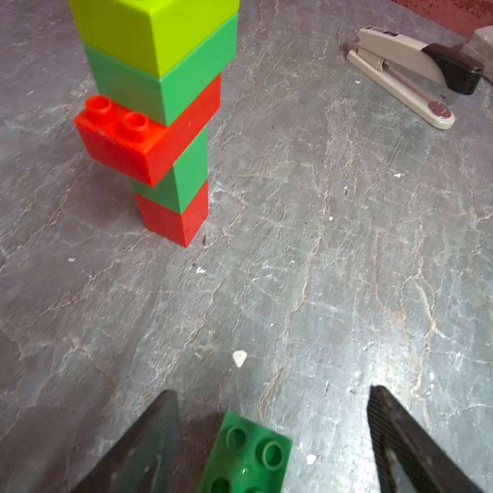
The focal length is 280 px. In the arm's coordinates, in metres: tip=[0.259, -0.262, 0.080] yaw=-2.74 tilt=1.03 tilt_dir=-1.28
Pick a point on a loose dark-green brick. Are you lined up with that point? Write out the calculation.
Loose dark-green brick: pixel (249, 452)
Spot straight below the gripper: (251, 410)
Gap right in the picture ≈ -0.004 m
Gap up in the picture ≈ -0.016 m
Picture right, in the arm's axes = (cos(yaw), sin(yaw)) = (cos(-2.74), sin(-2.74)) = (-0.920, -0.391)
Picture up, in the arm's axes = (-sin(yaw), cos(yaw)) = (0.391, -0.920)
Move = gap right × picture right + gap up × picture up = -0.004 × (-0.920, -0.391) + (-0.016) × (0.391, -0.920) = (-0.003, 0.016) m
New position = tip + move = (0.259, -0.262) + (-0.003, 0.016) = (0.256, -0.246) m
Length of the move = √((-0.003)² + 0.016²) = 0.016 m
Lined up (within 0.02 m)? 0.016 < 0.02, so yes
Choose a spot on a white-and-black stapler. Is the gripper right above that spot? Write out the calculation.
White-and-black stapler: pixel (416, 73)
Spot straight below the gripper: (251, 410)
Gap right in the picture ≈ 0.172 m
Gap up in the picture ≈ 0.314 m
Picture right, in the arm's axes = (cos(yaw), sin(yaw)) = (cos(-2.74), sin(-2.74)) = (-0.920, -0.391)
Picture up, in the arm's axes = (-sin(yaw), cos(yaw)) = (0.391, -0.920)
Move = gap right × picture right + gap up × picture up = 0.172 × (-0.920, -0.391) + 0.314 × (0.391, -0.920) = (-0.035, -0.356) m
New position = tip + move = (0.259, -0.262) + (-0.035, -0.356) = (0.224, -0.618) m
Length of the move = √((-0.035)² + (-0.356)²) = 0.358 m
Lined up (within 0.02 m)? 0.358 ≥ 0.02, so no
